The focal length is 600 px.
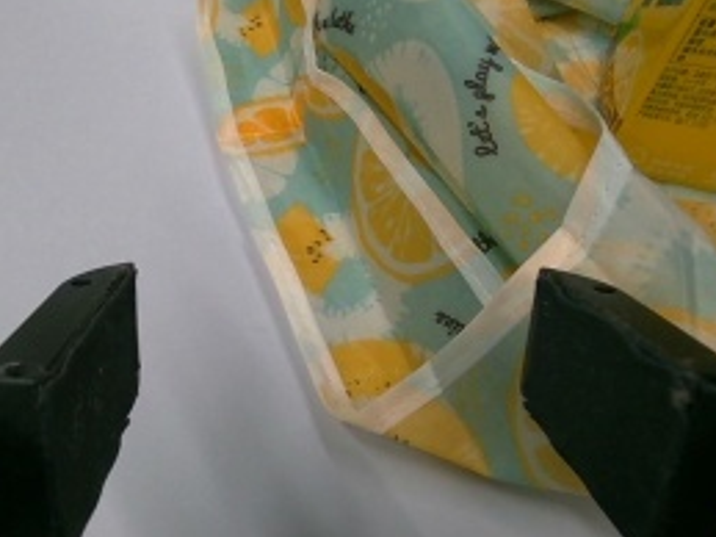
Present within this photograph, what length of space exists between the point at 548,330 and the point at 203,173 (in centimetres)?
12.6

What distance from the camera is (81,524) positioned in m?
0.070

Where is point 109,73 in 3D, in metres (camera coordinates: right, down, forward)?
(-0.091, -0.072, 0.208)

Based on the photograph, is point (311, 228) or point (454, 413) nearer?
point (454, 413)

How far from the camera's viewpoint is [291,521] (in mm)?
135

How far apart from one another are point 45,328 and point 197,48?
0.569 ft

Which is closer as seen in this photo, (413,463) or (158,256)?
(413,463)

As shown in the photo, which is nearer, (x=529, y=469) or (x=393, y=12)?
(x=529, y=469)

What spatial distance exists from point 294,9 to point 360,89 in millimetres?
55

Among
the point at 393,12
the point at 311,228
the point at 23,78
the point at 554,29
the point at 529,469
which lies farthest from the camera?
the point at 554,29

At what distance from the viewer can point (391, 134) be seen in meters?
0.162

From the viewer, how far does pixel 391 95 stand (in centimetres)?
15.9

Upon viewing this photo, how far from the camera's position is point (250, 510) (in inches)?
5.34

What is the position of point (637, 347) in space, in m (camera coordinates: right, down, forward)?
(0.033, 0.010, 0.078)

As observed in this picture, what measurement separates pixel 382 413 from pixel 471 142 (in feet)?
0.212

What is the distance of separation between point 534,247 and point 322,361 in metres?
0.057

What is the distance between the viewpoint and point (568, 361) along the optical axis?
0.091 m

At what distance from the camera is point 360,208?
17.4 centimetres

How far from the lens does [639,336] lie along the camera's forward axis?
3.14 inches

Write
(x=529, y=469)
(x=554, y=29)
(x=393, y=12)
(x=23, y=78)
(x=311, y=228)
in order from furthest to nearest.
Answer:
1. (x=554, y=29)
2. (x=23, y=78)
3. (x=311, y=228)
4. (x=393, y=12)
5. (x=529, y=469)

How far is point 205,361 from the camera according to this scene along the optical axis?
153 millimetres

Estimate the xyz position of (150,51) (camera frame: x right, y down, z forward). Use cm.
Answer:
(-7.8, -8.2, 21.6)

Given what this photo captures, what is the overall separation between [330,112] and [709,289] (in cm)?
10.8
